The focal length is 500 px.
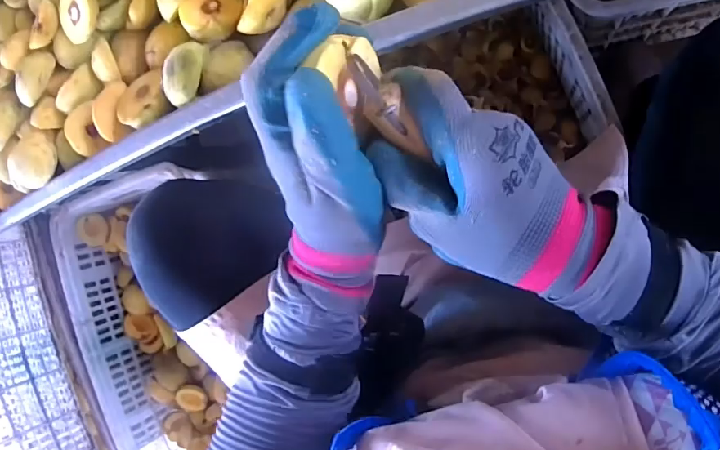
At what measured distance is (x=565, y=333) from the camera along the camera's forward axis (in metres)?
0.337

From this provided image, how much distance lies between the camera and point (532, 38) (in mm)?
679

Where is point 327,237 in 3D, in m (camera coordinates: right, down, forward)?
(-0.017, 0.007, 0.272)

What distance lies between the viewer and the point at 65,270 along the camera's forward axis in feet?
2.572

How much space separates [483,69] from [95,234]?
73.0 cm

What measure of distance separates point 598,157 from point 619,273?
0.251 metres

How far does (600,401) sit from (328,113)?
0.678 feet

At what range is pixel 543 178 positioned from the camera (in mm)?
238

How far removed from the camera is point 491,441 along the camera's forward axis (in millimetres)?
236

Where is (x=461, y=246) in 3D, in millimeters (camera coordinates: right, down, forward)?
(51, 11, 247)

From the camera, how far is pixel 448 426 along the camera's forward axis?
26.3cm

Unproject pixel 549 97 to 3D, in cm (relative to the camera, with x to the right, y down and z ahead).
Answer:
(28.6, -19.3, 70.5)

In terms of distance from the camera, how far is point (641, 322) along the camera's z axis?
0.241 m

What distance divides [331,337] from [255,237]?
0.443ft

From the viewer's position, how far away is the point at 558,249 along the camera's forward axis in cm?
24.0

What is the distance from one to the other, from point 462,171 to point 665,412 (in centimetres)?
16.6

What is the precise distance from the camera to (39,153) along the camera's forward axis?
0.480 m

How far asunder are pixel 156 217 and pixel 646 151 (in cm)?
40.9
